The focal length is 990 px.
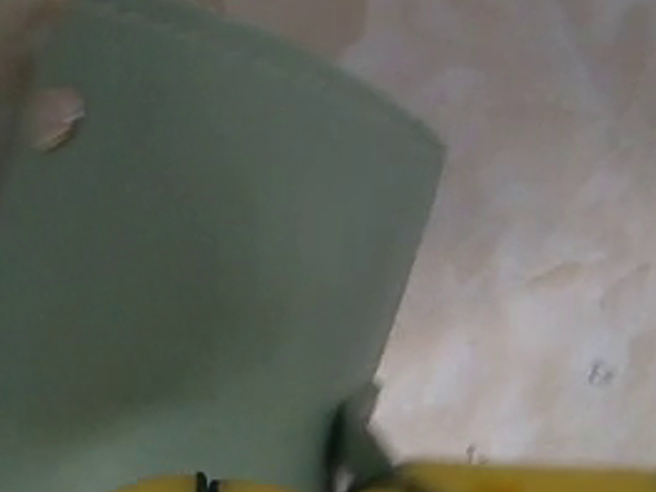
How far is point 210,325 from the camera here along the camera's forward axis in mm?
116

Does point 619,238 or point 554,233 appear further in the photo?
point 619,238

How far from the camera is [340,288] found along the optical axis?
0.128m

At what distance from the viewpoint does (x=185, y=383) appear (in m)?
0.117

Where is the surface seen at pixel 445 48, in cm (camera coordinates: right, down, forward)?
(2.1, -3.5, 17.8)

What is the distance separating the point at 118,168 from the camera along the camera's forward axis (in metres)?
0.108

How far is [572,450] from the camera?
27.9 centimetres

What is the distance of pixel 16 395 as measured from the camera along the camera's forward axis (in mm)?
114

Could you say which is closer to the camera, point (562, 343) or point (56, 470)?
point (56, 470)

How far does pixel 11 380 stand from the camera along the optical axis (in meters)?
0.113

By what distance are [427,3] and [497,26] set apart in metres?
0.022

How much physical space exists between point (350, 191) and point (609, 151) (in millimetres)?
126

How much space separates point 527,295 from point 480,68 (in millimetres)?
64

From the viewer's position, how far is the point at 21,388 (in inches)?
4.46

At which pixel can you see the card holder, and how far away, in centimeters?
[195,290], 11.4 centimeters

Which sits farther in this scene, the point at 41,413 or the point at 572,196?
the point at 572,196

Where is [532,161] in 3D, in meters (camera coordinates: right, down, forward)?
(0.042, -0.018, 0.212)
